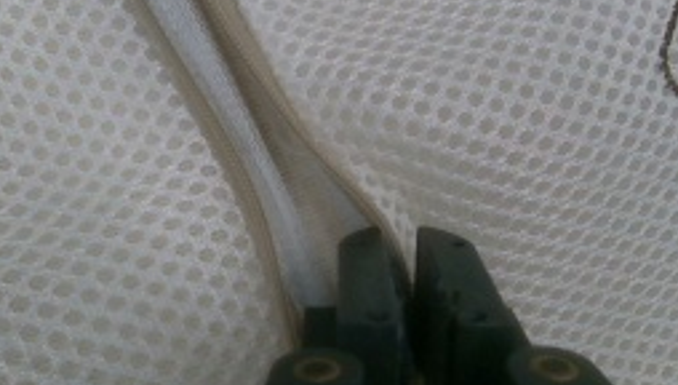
Q: Is the spot at (54, 282) in excess of 20 centimeters from the lens?
A: no
Q: Is the spot at (425, 22) in excess of 20 centimeters from the lens?
A: no
Q: Is the spot at (329, 314) in excess of 6 centimeters from the lens?
A: yes
Q: Is the spot at (62, 236) in excess of 4 centimeters from the lens?
A: yes
Q: Is the spot at (310, 14) in excess of 18 centimeters from the lens?
A: no
Q: Is the spot at (244, 49) in excess of 20 centimeters from the lens?
A: no
Q: I'd like the distance from the camera to the spot at (62, 108).
A: About 8.8 centimeters from the camera.
Q: Calculate the distance from the spot at (244, 49) to the spot at (329, 314).
A: The distance is about 4.4 centimeters.
